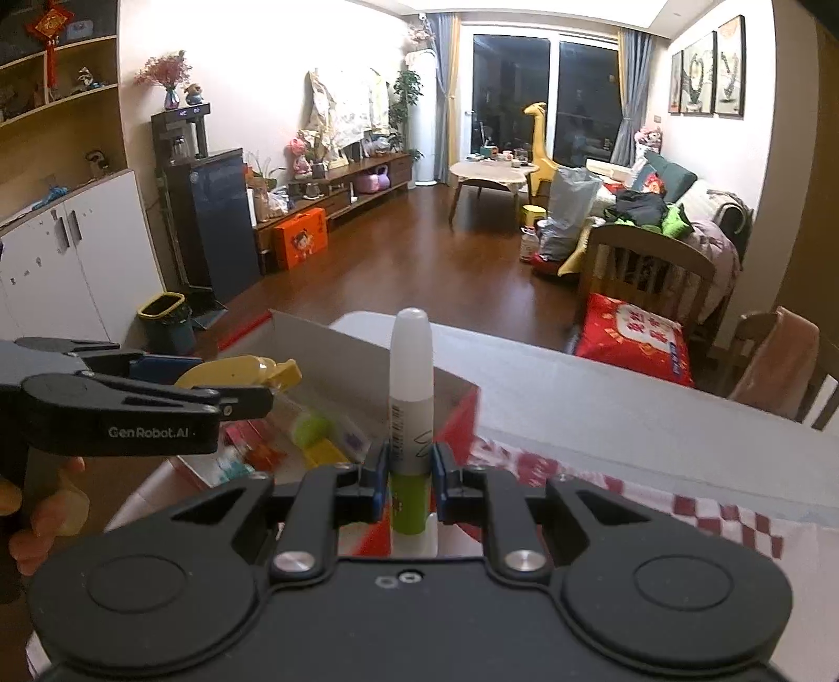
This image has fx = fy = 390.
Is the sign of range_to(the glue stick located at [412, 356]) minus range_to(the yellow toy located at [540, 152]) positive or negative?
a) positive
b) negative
b
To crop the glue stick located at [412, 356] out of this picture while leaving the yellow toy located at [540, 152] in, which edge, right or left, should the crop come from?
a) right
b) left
b
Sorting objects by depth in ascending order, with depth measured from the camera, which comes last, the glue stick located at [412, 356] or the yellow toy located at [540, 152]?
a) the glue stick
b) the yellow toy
b
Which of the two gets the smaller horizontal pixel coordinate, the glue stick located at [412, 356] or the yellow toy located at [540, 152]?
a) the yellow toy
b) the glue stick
b
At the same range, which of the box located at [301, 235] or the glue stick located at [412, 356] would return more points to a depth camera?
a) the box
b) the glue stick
a
